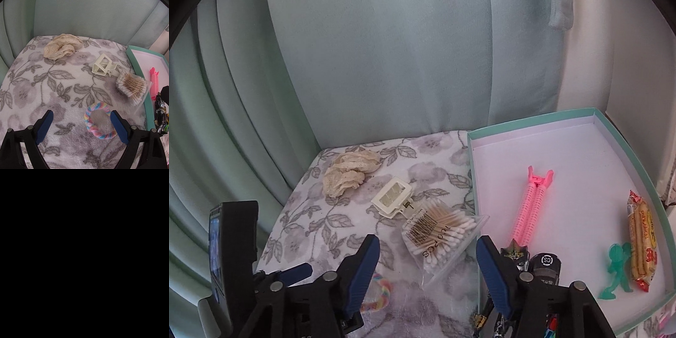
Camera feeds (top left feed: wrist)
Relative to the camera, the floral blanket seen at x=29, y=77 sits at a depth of 159 mm.
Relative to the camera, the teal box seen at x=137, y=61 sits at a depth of 187 mm.
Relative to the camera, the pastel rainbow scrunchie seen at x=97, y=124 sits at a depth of 128 mm.
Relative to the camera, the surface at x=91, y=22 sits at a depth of 217 mm.
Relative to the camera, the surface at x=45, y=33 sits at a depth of 250 mm.
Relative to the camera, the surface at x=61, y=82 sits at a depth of 163 mm.
